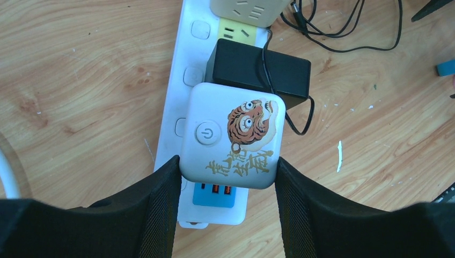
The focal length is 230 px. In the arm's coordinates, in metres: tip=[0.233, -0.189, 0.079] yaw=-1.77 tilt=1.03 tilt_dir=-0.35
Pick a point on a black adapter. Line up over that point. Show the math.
Black adapter: pixel (234, 70)
Going straight down, the gripper lands at: (230, 160)
Offset right in the picture ~ 0.000 m
Offset up in the picture ~ 0.058 m
Picture right, in the arm's axes = (cos(yaw), sin(yaw)) = (cos(-1.77), sin(-1.77)) = (-0.198, -0.980)
Picture up, in the arm's axes = (-sin(yaw), cos(yaw)) = (0.980, -0.198)
Move = offset right * picture right + offset up * picture up = 0.000 * (-0.198, -0.980) + 0.058 * (0.980, -0.198) = (0.057, -0.011) m
New position = tip + move = (0.233, -0.189) + (0.057, -0.011) = (0.290, -0.200) m
Distance to move = sqrt(0.057**2 + (-0.011)**2) = 0.058 m
Already lined up (within 0.02 m)? 0.058 >= 0.02, so no
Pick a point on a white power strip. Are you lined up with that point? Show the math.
White power strip: pixel (199, 22)
Going straight down, the gripper lands at: (230, 160)
Offset right in the picture ~ -0.020 m
Offset up in the picture ~ 0.111 m
Picture right, in the arm's axes = (cos(yaw), sin(yaw)) = (cos(-1.77), sin(-1.77)) = (-0.198, -0.980)
Picture up, in the arm's axes = (-sin(yaw), cos(yaw)) = (0.980, -0.198)
Move = offset right * picture right + offset up * picture up = -0.020 * (-0.198, -0.980) + 0.111 * (0.980, -0.198) = (0.113, -0.002) m
New position = tip + move = (0.233, -0.189) + (0.113, -0.002) = (0.346, -0.191) m
Distance to move = sqrt(0.113**2 + (-0.002)**2) = 0.113 m
Lined up (within 0.02 m)? 0.113 >= 0.02, so no
